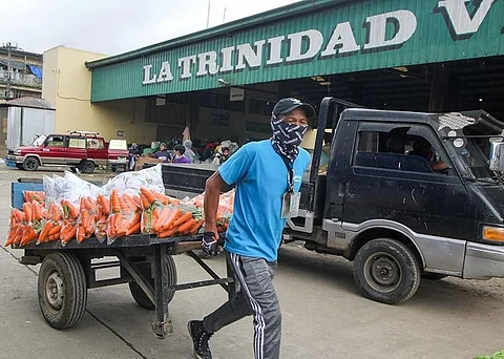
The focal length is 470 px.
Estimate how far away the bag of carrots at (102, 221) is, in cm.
343.6
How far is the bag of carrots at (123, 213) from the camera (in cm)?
329.5
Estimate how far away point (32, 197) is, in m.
4.37
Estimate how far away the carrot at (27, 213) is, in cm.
415.8
